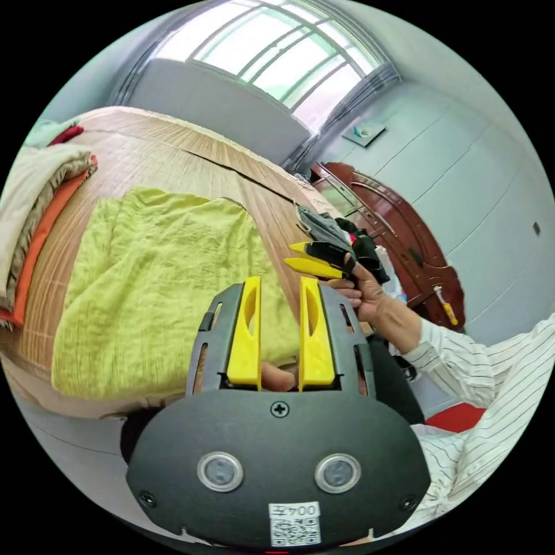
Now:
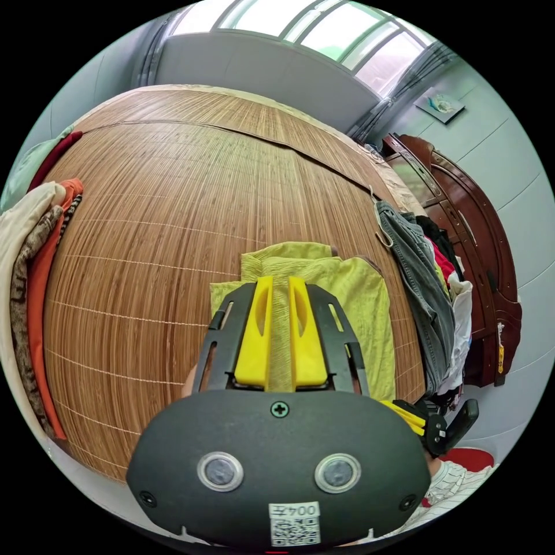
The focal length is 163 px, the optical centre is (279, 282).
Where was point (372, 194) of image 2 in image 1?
[294, 203]
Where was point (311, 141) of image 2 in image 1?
[249, 168]
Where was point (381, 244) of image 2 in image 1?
[301, 230]
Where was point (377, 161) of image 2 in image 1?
[305, 186]
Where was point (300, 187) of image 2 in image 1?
[240, 192]
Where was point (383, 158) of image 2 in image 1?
[310, 184]
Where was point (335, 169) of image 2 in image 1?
[265, 185]
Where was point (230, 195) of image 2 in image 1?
[197, 190]
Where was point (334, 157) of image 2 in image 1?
[265, 179]
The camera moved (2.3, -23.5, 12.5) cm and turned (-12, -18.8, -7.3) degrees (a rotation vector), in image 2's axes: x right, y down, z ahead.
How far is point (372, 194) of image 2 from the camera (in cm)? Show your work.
In image 1: (294, 203)
Lens distortion: too large to triangulate
Depth by eye ≈ 62.6 cm
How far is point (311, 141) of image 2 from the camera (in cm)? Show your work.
In image 1: (249, 168)
Lens distortion: too large to triangulate
Depth by eye ≈ 60.6 cm
